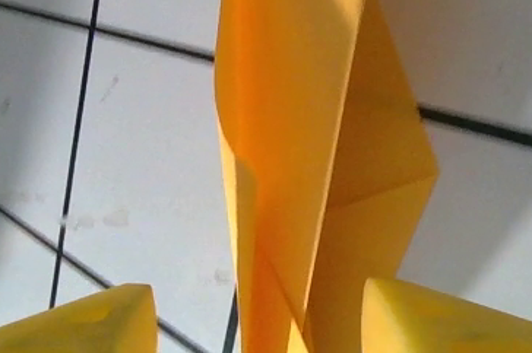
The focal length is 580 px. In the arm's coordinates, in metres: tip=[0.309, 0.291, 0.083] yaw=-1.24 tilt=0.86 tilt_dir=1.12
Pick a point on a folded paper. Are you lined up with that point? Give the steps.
Folded paper: at (288, 181)
Spot straight below the gripper: (431, 251)
Gap right in the image ≈ -0.022 m
Gap up in the image ≈ 0.018 m
Image right, in the arm's axes = (cos(yaw), sin(yaw)) = (cos(-1.24), sin(-1.24)) = (0.325, -0.946)
Image up, in the arm's axes = (-sin(yaw), cos(yaw)) = (0.946, 0.325)
Move = gap right × image right + gap up × image up = -0.022 × (0.325, -0.946) + 0.018 × (0.946, 0.325) = (0.010, 0.027) m
Goal = tip + move = (0.309, 0.291) + (0.010, 0.027) = (0.319, 0.318) m
Length of the move = √(0.010² + 0.027²) = 0.029 m
Lined up (within 0.02 m)? 0.029 ≥ 0.02, so no
